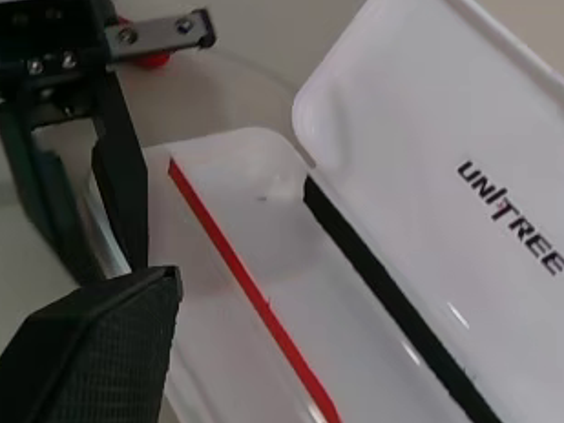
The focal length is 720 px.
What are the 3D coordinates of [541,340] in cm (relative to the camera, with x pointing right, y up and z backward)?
(8.8, -4.4, -23.7)

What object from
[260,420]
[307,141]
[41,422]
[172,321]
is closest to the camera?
[41,422]

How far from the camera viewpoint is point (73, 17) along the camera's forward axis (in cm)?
24.2

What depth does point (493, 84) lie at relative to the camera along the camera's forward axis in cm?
25.4

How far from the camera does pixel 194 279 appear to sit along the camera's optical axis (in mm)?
267

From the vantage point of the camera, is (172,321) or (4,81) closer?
(172,321)

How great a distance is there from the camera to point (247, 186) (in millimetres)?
303

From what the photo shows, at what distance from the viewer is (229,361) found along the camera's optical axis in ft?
0.804

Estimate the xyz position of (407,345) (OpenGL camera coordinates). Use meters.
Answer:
(0.046, -0.049, -0.262)

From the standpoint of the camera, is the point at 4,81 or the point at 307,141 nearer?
the point at 4,81

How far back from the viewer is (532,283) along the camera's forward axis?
240 millimetres

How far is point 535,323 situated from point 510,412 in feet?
0.106

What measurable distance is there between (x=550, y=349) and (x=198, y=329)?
0.395 ft

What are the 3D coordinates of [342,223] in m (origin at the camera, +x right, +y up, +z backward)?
(0.025, -0.005, -0.290)

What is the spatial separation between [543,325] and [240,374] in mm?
104

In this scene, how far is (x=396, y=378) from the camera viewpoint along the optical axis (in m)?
0.251

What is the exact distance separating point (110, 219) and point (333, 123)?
0.319 feet

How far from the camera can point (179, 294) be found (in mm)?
108

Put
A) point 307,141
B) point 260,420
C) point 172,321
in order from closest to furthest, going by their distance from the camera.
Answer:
1. point 172,321
2. point 260,420
3. point 307,141

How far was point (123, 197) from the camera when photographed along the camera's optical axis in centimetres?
25.1

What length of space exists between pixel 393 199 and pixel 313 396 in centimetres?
8.4

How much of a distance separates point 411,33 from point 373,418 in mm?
145
